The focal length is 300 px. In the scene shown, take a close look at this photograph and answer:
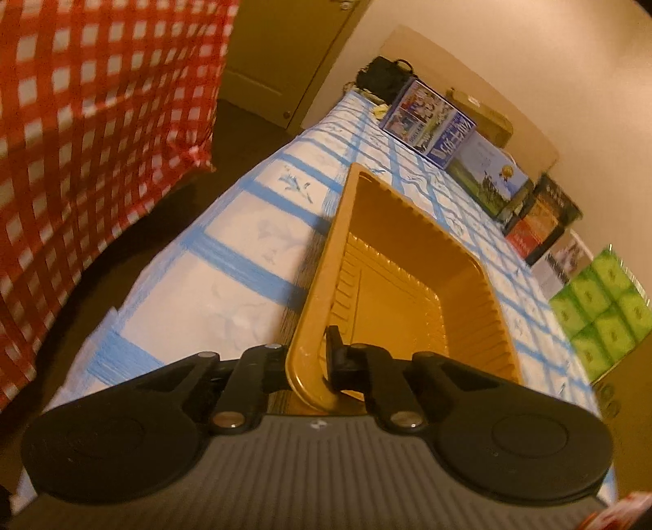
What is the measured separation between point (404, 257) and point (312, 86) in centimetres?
172.0

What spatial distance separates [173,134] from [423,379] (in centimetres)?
71.9

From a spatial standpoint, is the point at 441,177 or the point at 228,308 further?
the point at 441,177

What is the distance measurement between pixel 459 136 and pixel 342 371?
3.524 ft

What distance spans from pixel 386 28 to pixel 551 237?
1.49 m

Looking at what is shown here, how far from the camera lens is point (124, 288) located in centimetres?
59.9

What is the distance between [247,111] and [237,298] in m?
1.96

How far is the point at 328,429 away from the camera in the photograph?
0.06 m

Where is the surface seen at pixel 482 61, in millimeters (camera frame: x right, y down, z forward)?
(992, -1180, 1348)

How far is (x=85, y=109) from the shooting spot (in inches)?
11.35

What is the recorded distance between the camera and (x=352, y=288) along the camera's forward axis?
10.45 inches

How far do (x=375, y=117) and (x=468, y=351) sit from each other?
41.50 inches

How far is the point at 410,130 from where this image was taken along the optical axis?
36.95 inches

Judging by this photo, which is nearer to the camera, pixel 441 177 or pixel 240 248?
pixel 240 248

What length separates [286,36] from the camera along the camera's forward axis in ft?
4.98

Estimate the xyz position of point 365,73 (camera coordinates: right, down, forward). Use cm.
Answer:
(26.5, -101.8, 144.7)

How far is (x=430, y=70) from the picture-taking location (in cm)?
143.1

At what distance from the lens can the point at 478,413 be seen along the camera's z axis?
55mm

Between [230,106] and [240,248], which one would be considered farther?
[230,106]

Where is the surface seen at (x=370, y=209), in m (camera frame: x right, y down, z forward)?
(0.056, -0.051, 0.319)

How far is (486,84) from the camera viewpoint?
1.38 m

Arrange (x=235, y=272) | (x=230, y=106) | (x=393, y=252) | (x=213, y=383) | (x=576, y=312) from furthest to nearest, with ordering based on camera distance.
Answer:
(x=230, y=106), (x=576, y=312), (x=393, y=252), (x=235, y=272), (x=213, y=383)

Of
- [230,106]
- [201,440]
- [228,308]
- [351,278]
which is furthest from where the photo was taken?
[230,106]
